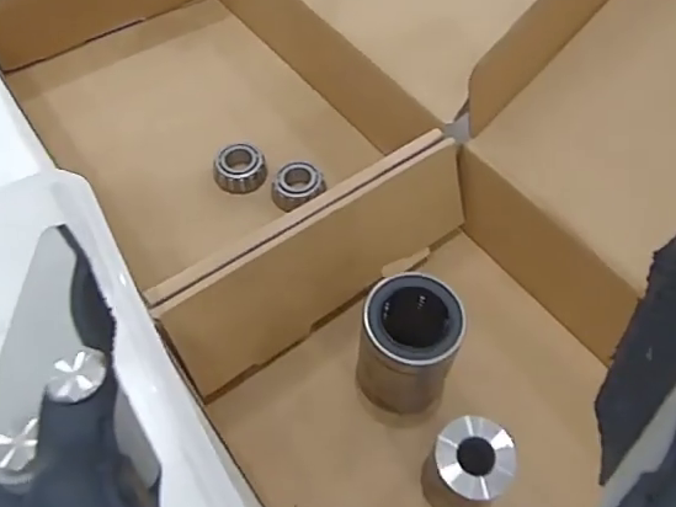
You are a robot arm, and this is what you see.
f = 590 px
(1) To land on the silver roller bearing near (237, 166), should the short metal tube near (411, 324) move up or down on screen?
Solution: Up.
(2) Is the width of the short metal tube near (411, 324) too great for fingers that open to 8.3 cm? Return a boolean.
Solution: False
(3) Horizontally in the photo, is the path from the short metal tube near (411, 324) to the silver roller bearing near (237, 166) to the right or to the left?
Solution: Left.
